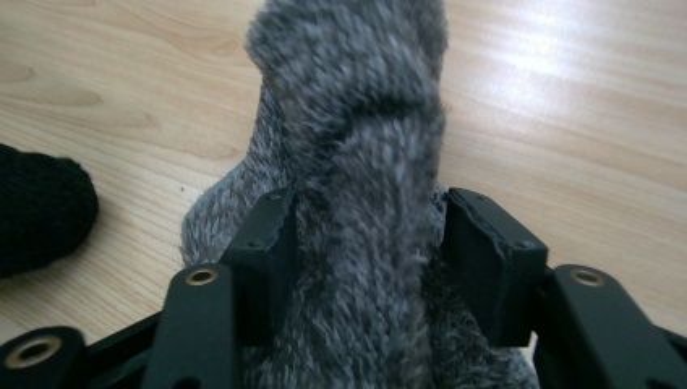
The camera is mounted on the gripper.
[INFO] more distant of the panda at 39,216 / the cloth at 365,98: The panda
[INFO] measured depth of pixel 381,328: 79 mm
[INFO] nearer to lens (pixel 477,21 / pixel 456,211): Pixel 456,211
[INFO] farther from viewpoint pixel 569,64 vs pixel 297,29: Pixel 569,64
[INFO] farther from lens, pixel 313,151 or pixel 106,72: Pixel 106,72
